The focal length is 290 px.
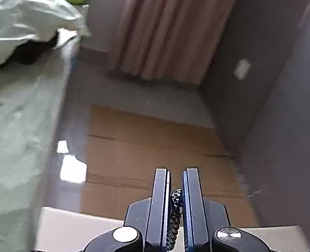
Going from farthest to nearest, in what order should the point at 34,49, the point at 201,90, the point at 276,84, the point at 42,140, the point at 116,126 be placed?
the point at 201,90, the point at 116,126, the point at 276,84, the point at 34,49, the point at 42,140

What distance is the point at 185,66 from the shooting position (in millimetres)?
1729

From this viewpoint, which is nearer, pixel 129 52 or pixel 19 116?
pixel 19 116

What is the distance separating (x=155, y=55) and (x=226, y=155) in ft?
2.214

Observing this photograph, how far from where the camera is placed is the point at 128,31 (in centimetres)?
154.0

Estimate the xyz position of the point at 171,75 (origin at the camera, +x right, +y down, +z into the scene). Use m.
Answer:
(0.100, -0.307, 1.761)

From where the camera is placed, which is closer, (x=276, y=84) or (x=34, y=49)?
(x=34, y=49)

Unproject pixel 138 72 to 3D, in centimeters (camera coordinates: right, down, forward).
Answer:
(-9.5, -31.0, 167.3)

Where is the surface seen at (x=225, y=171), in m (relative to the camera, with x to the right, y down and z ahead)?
(0.320, 0.210, 1.301)

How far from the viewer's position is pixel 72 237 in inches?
13.92

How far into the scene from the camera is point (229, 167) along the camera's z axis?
1331 millimetres

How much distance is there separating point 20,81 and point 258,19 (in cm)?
115.3

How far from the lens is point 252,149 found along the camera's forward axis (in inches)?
48.19

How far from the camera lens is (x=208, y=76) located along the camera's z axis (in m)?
1.768

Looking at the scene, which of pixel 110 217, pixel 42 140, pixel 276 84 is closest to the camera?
pixel 42 140

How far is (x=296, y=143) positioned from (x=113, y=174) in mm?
683

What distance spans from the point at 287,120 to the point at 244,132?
291 millimetres

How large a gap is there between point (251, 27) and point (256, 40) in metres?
0.102

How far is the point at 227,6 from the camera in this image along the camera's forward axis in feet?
5.052

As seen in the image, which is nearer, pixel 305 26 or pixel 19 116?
pixel 19 116

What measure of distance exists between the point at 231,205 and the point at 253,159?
228 mm

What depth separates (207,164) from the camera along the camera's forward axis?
51.47 inches

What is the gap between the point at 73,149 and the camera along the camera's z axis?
1.128m
